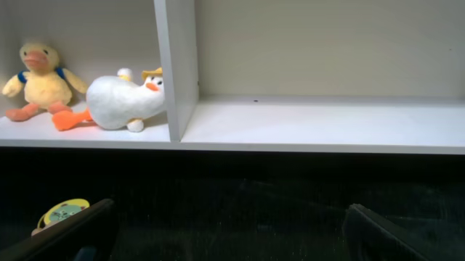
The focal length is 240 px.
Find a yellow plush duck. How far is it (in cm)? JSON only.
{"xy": [47, 91], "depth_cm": 38.2}
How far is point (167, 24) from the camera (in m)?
0.25
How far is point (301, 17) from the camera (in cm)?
40.9
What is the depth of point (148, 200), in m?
0.35
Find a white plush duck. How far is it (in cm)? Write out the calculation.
Pixel: (123, 102)
Opposite edges: (108, 76), (109, 129)
Apparent size = √((109 − 108)² + (129 − 76)²) = 53 px
Real size ≈ 7.4 cm
Depth = focal length × real size ÷ apparent size = 240 × 7.4 ÷ 53 = 33.5 cm
